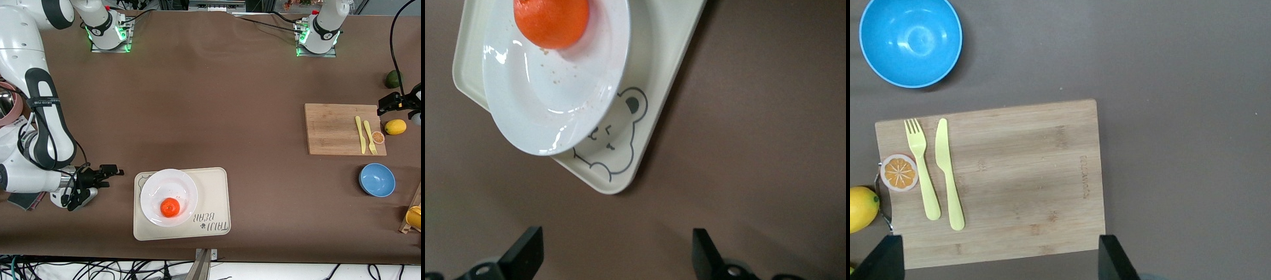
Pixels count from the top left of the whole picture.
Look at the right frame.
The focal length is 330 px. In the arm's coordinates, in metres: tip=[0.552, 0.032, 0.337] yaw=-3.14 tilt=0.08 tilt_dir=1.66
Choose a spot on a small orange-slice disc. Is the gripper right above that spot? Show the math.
Small orange-slice disc: at (901, 171)
Where the gripper would land: (1014, 122)
Offset right in the image ≈ -0.170 m
Offset up in the image ≈ -0.068 m
Image right, in the arm's axes = (cos(yaw), sin(yaw)) = (cos(-3.14), sin(-3.14)) = (-1.000, -0.002)
Image up, in the arm's axes = (-sin(yaw), cos(yaw)) = (0.002, -1.000)
Move = offset right · image right + offset up · image up = -0.170 · (-1.000, -0.002) + (-0.068) · (0.002, -1.000) = (0.170, 0.068) m
Goal = tip + move = (0.552, 0.032) + (0.170, 0.068) = (0.722, 0.100) m
Distance to move = √(0.170² + 0.068²) = 0.183 m
Lined up (within 0.02 m)? 0.183 ≥ 0.02, so no
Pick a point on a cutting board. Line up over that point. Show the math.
Cutting board: at (1020, 172)
Where the gripper would land: (1014, 122)
Offset right in the image ≈ 0.007 m
Offset up in the image ≈ -0.076 m
Image right, in the arm's axes = (cos(yaw), sin(yaw)) = (cos(-3.14), sin(-3.14)) = (-1.000, -0.002)
Image up, in the arm's axes = (-sin(yaw), cos(yaw)) = (0.002, -1.000)
Move = offset right · image right + offset up · image up = 0.007 · (-1.000, -0.002) + (-0.076) · (0.002, -1.000) = (-0.007, 0.076) m
Goal = tip + move = (0.552, 0.032) + (-0.007, 0.076) = (0.545, 0.108) m
Distance to move = √((-0.007)² + 0.076²) = 0.076 m
Lined up before the move (within 0.02 m)? 0.076 ≥ 0.02, so no
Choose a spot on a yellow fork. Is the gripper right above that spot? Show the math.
Yellow fork: at (920, 169)
Where the gripper would land: (1014, 122)
Offset right in the image ≈ -0.141 m
Offset up in the image ≈ -0.065 m
Image right, in the arm's axes = (cos(yaw), sin(yaw)) = (cos(-3.14), sin(-3.14)) = (-1.000, -0.002)
Image up, in the arm's axes = (-sin(yaw), cos(yaw)) = (0.002, -1.000)
Move = offset right · image right + offset up · image up = -0.141 · (-1.000, -0.002) + (-0.065) · (0.002, -1.000) = (0.141, 0.065) m
Goal = tip + move = (0.552, 0.032) + (0.141, 0.065) = (0.693, 0.097) m
Distance to move = √(0.141² + 0.065²) = 0.155 m
Lined up (within 0.02 m)? 0.155 ≥ 0.02, so no
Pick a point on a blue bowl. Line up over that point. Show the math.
Blue bowl: at (911, 36)
Where the gripper would land: (1014, 122)
Offset right in the image ≈ -0.143 m
Offset up in the image ≈ 0.128 m
Image right, in the arm's axes = (cos(yaw), sin(yaw)) = (cos(-3.14), sin(-3.14)) = (-1.000, -0.002)
Image up, in the arm's axes = (-sin(yaw), cos(yaw)) = (0.002, -1.000)
Move = offset right · image right + offset up · image up = -0.143 · (-1.000, -0.002) + 0.128 · (0.002, -1.000) = (0.143, -0.128) m
Goal = tip + move = (0.552, 0.032) + (0.143, -0.128) = (0.695, -0.096) m
Distance to move = √(0.143² + (-0.128)²) = 0.192 m
Lined up before the move (within 0.02 m)? 0.192 ≥ 0.02, so no
